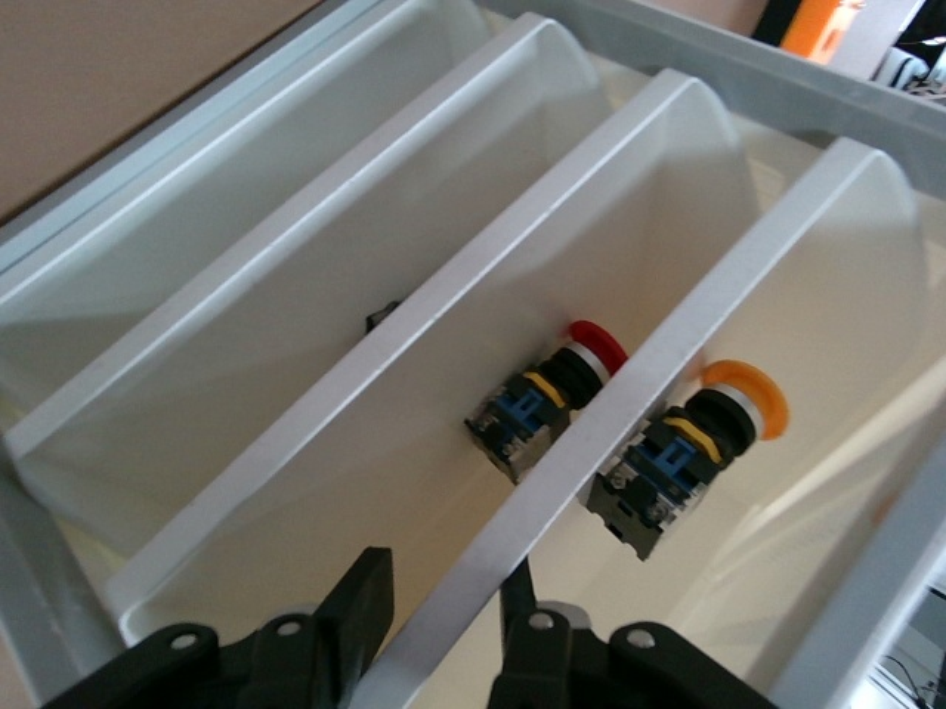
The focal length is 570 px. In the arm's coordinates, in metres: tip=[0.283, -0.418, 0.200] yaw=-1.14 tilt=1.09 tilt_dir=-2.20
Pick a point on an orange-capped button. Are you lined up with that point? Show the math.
Orange-capped button: pixel (742, 402)
Where the gripper would land if it went straight down: (241, 353)
Gap right in the picture ≈ 0.125 m
Gap up in the picture ≈ -0.017 m
Picture right, in the arm's axes = (cos(yaw), sin(yaw)) = (cos(-1.14), sin(-1.14)) = (0.418, -0.909)
Picture up, in the arm's axes = (-sin(yaw), cos(yaw)) = (0.909, 0.418)
Move = gap right × picture right + gap up × picture up = 0.125 × (0.418, -0.909) + (-0.017) × (0.909, 0.418) = (0.037, -0.121) m
Goal = tip + move = (0.283, -0.418) + (0.037, -0.121) = (0.320, -0.539) m
Distance to move = √(0.037² + (-0.121)²) = 0.127 m
Lined up (within 0.02 m)? 0.127 ≥ 0.02, so no
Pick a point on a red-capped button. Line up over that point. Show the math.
Red-capped button: pixel (591, 341)
Where the gripper would land if it went straight down: (241, 353)
Gap right in the picture ≈ 0.123 m
Gap up in the picture ≈ -0.041 m, after correcting for the viewing angle (in raw pixels, the point is above the landing spot)
Picture right, in the arm's axes = (cos(yaw), sin(yaw)) = (cos(-1.14), sin(-1.14)) = (0.418, -0.909)
Picture up, in the arm's axes = (-sin(yaw), cos(yaw)) = (0.909, 0.418)
Move = gap right × picture right + gap up × picture up = 0.123 × (0.418, -0.909) + (-0.041) × (0.909, 0.418) = (0.014, -0.129) m
Goal = tip + move = (0.283, -0.418) + (0.014, -0.129) = (0.297, -0.547) m
Distance to move = √(0.014² + (-0.129)²) = 0.130 m
Already lined up (within 0.02 m)? 0.130 ≥ 0.02, so no
